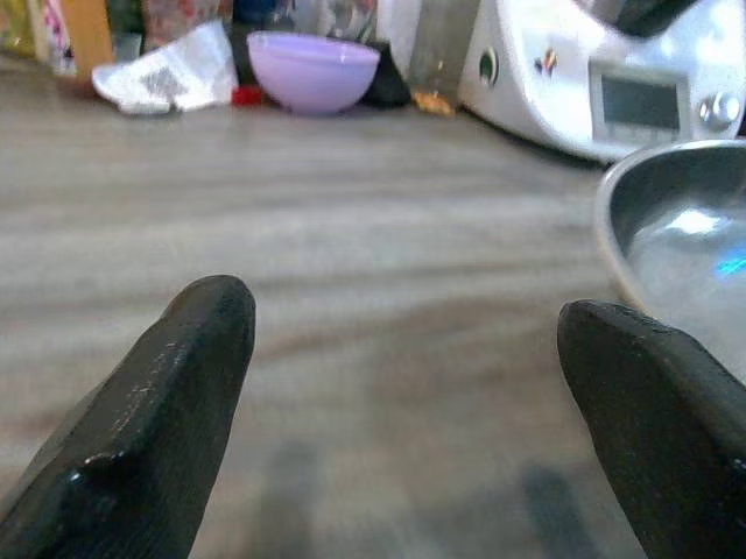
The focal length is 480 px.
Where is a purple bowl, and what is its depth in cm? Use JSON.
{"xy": [301, 86], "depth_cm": 47.4}
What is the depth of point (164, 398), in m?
0.06
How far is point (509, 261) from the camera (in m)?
0.29
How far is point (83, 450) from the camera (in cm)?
5.5
